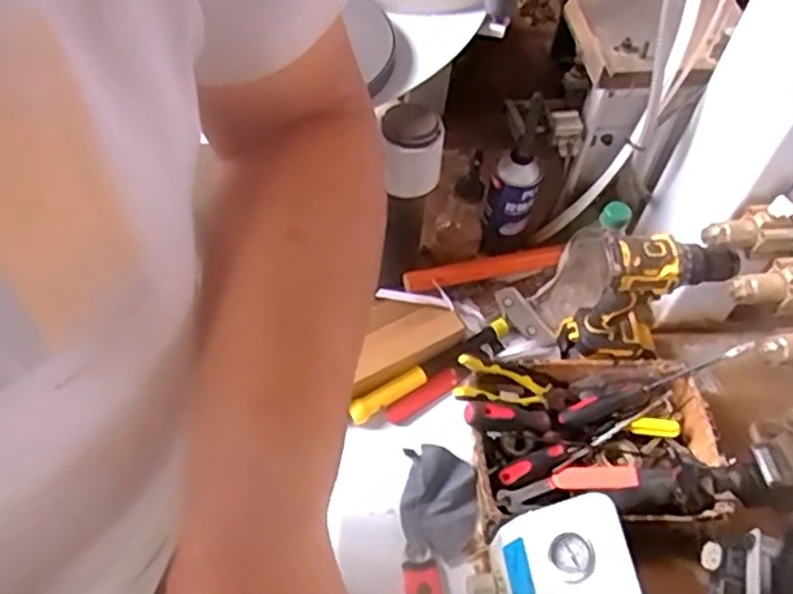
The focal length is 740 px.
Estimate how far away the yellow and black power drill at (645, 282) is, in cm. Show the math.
Edges: (561, 356), (738, 255)
Physical span ~ 24.6 cm
Apparent span = sqrt((738 - 561)**2 + (356 - 255)**2) = 204 px
Distance = focal length * physical span / apparent span = 740 * 24.6 / 204 = 89.2 cm
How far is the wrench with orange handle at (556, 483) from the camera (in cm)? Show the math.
Edges: (497, 499), (638, 470)
Physical span ~ 16.6 cm
Apparent span = sqrt((638 - 497)**2 + (499 - 470)**2) = 144 px
Distance = focal length * physical span / apparent span = 740 * 16.6 / 144 = 85.3 cm
